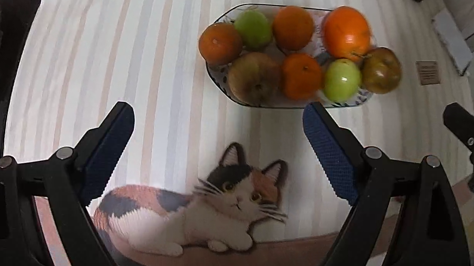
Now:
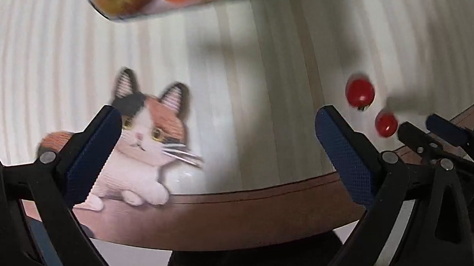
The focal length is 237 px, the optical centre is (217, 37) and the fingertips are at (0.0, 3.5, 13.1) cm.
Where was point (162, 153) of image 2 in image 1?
[256, 212]
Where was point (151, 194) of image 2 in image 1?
[237, 242]
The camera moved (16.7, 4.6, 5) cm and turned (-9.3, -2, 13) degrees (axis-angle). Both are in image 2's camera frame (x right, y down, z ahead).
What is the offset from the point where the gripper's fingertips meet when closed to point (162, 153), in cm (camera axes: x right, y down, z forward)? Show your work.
Match in image 1: (256, 212)
Lens distortion: too large to triangulate
Depth by eye ≈ 22.9 cm
Right of the camera ≈ -5.9 cm
Down from the camera ≈ 12.5 cm
From the fingertips = (right, down, depth) − fingertips = (-5.9, 12.5, 22.9) − (0.0, 3.5, 13.1) = (-5.9, 9.0, 9.8) cm
Is that point where the fingertips would close? no
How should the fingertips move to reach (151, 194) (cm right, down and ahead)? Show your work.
Match in image 1: (237, 242)
Lens distortion: too large to triangulate
Depth by eye ≈ 21.6 cm
Right of the camera ≈ -7.4 cm
Down from the camera ≈ 17.6 cm
From the fingertips = (right, down, depth) − fingertips = (-7.4, 17.6, 21.6) − (0.0, 3.5, 13.1) = (-7.4, 14.1, 8.5) cm
Is that point where the fingertips would close? no
